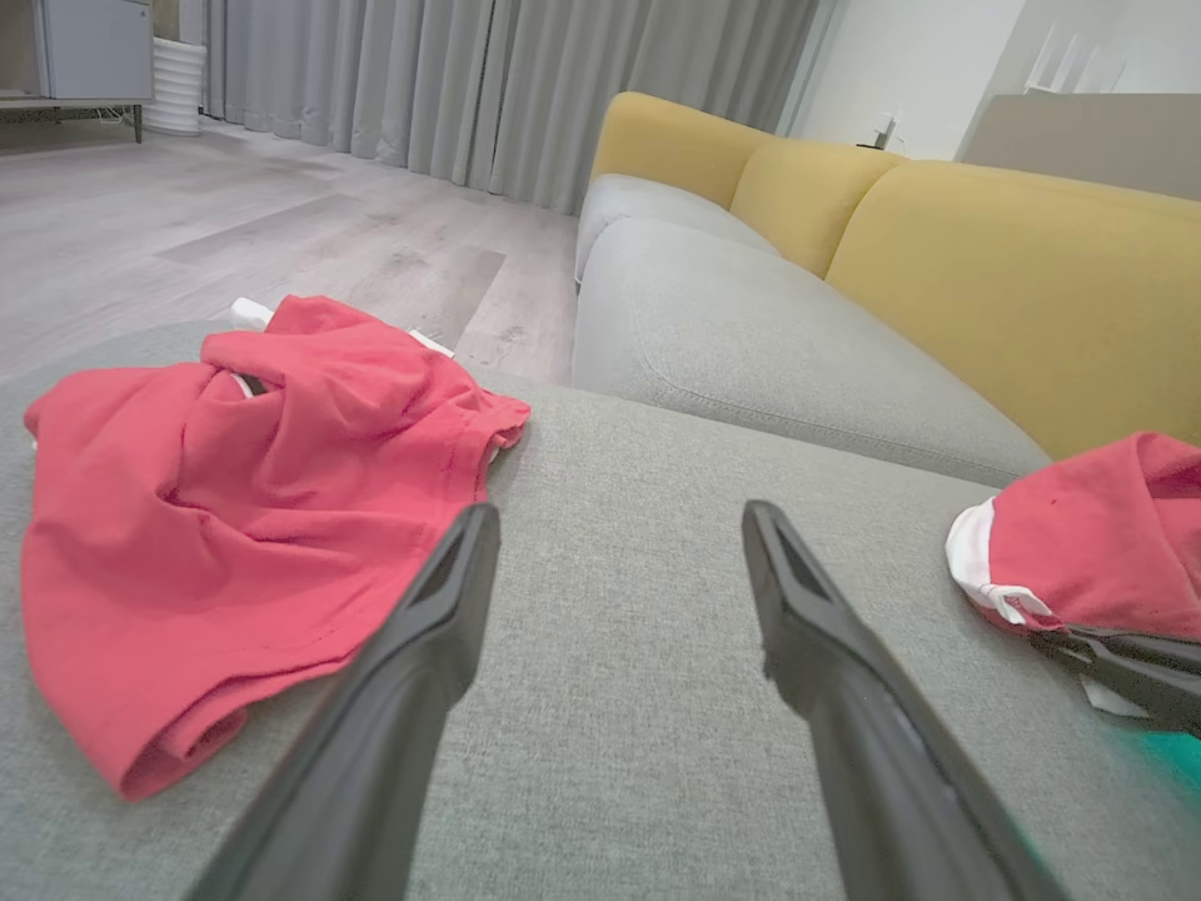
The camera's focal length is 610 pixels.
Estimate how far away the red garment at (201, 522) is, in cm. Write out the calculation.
Physical span ≈ 18.8 cm
Opposite edges: (27, 643), (444, 356)
Apparent span = √((444 - 27)² + (643 - 356)²) = 506 px
Depth = focal length × physical span / apparent span = 610 × 18.8 / 506 = 22.7 cm
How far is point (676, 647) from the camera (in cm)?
22.8
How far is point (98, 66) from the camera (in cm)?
193.2
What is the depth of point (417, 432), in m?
0.264
